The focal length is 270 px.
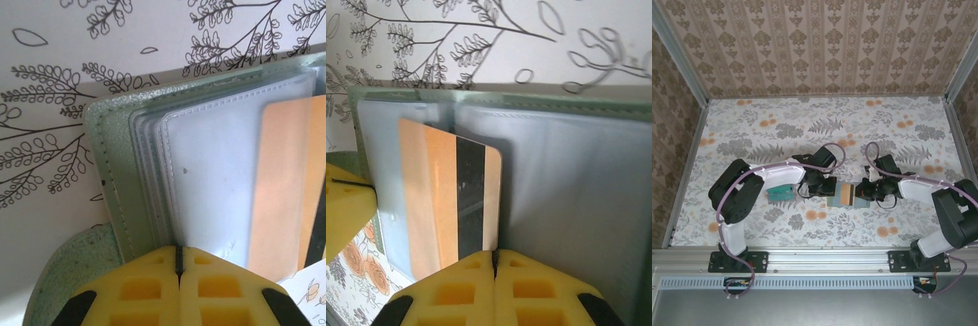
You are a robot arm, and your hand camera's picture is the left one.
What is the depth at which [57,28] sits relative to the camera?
0.064 meters

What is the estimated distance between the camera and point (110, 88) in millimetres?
73

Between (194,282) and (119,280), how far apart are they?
20mm

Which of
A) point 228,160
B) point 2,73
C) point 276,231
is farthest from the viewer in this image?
point 276,231

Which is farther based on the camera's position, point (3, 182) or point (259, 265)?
point (259, 265)

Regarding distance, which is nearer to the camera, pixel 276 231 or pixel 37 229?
pixel 37 229

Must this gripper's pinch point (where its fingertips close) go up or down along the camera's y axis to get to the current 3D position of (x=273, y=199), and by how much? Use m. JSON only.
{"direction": "up", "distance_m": 0.020}

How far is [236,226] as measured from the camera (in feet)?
0.318

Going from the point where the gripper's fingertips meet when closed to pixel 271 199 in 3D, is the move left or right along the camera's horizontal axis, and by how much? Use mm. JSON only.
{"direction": "right", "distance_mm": 36}

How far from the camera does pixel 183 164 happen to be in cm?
7.9

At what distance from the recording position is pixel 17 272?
0.266 ft

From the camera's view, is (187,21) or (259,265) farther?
(259,265)

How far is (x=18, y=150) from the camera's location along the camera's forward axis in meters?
0.070

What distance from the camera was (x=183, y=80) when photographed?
79 mm

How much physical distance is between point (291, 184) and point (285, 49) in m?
0.049

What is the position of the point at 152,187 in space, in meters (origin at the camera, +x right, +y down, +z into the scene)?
(-0.003, 0.007, 0.080)

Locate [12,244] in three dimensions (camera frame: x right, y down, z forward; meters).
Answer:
(-0.044, 0.023, 0.078)

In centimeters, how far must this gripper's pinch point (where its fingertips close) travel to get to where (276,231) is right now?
4.4

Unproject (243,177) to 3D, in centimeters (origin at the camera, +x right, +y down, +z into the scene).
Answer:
(2.8, 0.5, 9.0)

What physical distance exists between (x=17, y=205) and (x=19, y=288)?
2.9cm

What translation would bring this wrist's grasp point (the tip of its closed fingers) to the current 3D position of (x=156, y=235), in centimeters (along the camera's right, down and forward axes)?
(-0.8, -1.0, -0.5)

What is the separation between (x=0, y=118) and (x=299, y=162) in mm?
97

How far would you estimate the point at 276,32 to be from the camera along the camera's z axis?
8.6 cm

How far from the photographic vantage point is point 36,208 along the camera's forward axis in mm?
77

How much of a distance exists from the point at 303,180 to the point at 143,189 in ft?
0.212

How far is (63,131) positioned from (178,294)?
0.166 feet

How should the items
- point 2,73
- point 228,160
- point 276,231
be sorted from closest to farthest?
1. point 2,73
2. point 228,160
3. point 276,231
